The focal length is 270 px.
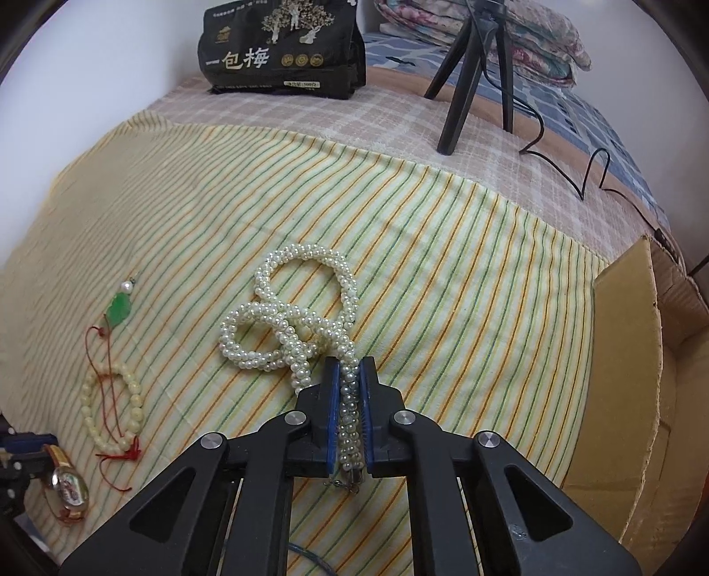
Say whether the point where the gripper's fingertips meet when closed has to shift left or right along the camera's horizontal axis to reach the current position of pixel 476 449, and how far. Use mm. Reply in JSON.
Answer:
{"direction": "right", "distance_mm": 35}

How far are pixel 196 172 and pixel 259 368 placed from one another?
0.176 metres

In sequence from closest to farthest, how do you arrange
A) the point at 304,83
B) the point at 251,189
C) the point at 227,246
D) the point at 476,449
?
1. the point at 476,449
2. the point at 227,246
3. the point at 251,189
4. the point at 304,83

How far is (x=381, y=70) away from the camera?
0.319 m

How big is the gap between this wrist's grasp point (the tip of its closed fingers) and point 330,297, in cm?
3.8

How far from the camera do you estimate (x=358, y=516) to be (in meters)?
0.090

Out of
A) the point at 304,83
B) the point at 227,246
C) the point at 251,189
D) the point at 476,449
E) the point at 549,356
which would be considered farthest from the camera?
the point at 304,83

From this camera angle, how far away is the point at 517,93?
405mm

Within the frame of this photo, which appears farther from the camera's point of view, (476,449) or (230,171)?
(230,171)

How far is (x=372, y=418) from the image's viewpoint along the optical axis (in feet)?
0.259

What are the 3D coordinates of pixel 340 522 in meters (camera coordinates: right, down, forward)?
(-0.004, 0.100, 0.089)

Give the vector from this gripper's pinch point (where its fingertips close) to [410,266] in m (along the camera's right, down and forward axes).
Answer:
(0.033, -0.052, 0.018)

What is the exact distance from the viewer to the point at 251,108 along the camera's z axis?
244 millimetres

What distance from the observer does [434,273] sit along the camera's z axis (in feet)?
0.476

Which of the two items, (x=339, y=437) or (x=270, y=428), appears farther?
(x=339, y=437)

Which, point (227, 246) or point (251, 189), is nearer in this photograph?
point (227, 246)

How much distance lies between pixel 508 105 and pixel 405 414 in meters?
0.332

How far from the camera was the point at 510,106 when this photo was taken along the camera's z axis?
216 millimetres

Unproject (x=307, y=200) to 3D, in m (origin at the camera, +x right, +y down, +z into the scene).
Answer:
(-0.027, -0.061, 0.169)

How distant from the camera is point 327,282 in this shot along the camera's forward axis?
0.468 ft

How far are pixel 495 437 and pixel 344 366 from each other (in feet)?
0.228

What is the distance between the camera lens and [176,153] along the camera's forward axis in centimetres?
20.3

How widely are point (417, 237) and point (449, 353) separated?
0.232 feet

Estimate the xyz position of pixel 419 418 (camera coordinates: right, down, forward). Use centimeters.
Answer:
(2.2, 3.9, 7.7)

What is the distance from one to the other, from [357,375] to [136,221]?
7.99 inches

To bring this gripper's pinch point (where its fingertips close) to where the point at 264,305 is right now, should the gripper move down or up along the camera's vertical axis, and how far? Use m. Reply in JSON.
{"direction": "up", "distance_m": 0.031}

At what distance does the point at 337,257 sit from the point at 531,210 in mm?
165
